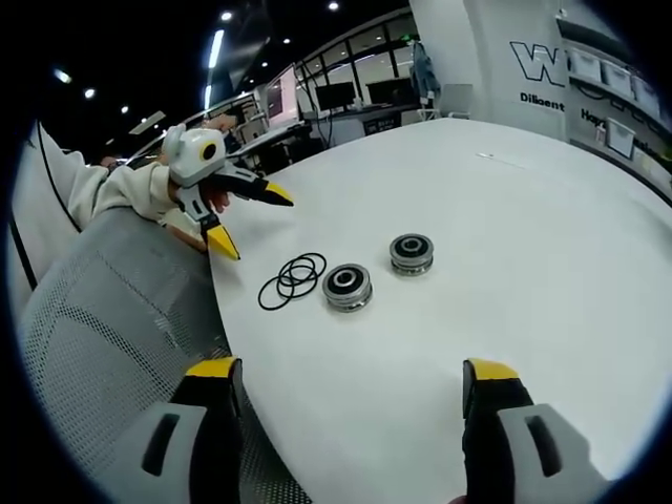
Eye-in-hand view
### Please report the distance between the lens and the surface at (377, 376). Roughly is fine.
around 5 inches

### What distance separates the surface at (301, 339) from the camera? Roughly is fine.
around 7 inches

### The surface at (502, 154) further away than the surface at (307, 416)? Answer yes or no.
yes

